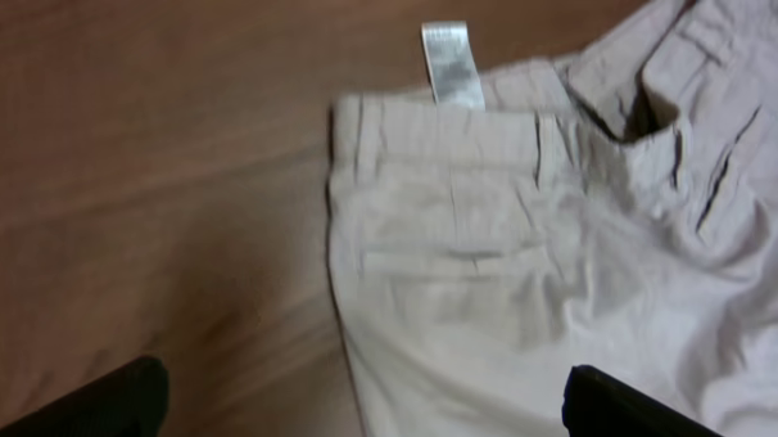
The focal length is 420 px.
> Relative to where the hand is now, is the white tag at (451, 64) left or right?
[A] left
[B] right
[B] right
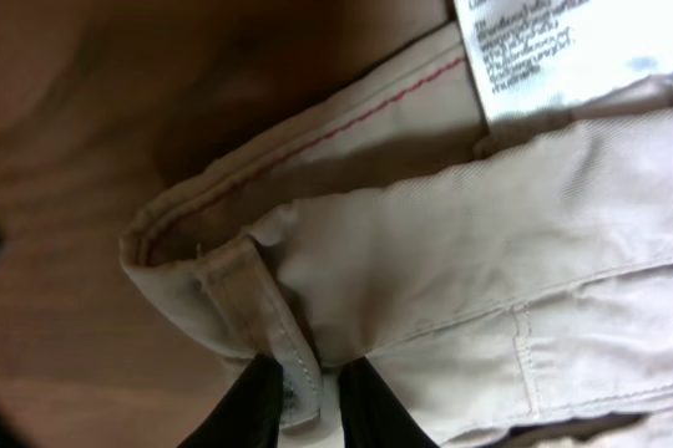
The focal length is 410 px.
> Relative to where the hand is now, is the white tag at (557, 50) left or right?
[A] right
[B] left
[A] right
